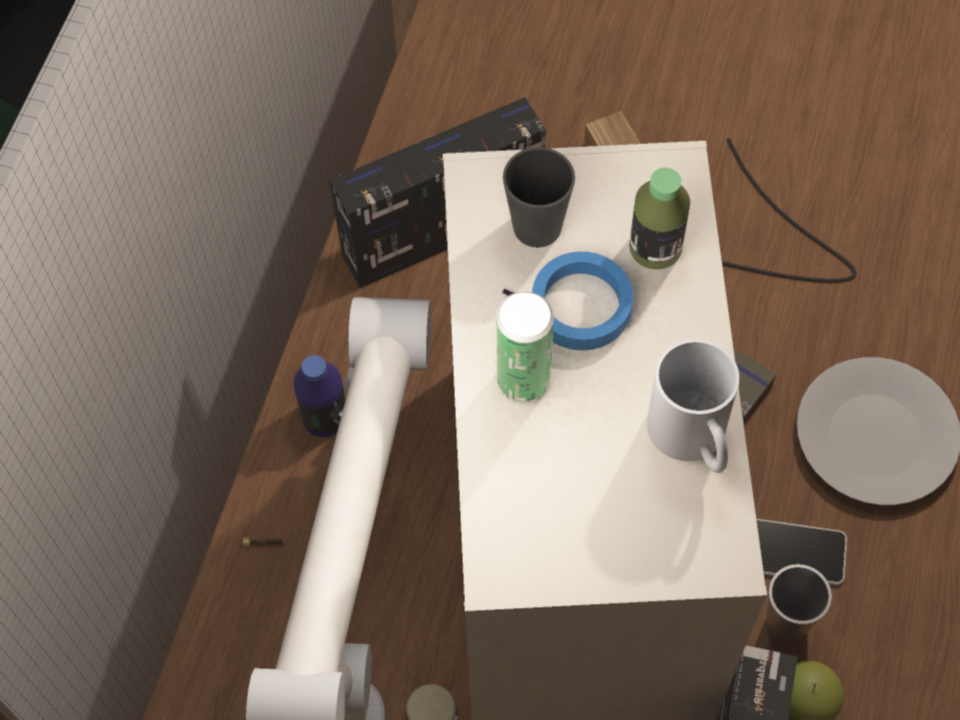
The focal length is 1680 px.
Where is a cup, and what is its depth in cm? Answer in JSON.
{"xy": [796, 602], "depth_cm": 206.6}
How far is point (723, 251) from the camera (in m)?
2.316
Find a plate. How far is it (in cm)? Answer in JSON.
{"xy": [879, 430], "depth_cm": 218.5}
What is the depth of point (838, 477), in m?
2.143
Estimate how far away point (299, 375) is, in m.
2.107
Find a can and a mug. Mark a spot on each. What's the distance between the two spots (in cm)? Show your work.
Can: pixel (524, 346), depth ≈ 154.3 cm
Mug: pixel (694, 388), depth ≈ 164.4 cm
Offset in the image plane ≈ 17.4 cm
Depth offset = 164.4 - 154.3 = 10.1 cm
Distance = sqrt(offset in the image plane^2 + depth offset^2) = sqrt(17.4^2 + 10.1^2) = 20.1 cm
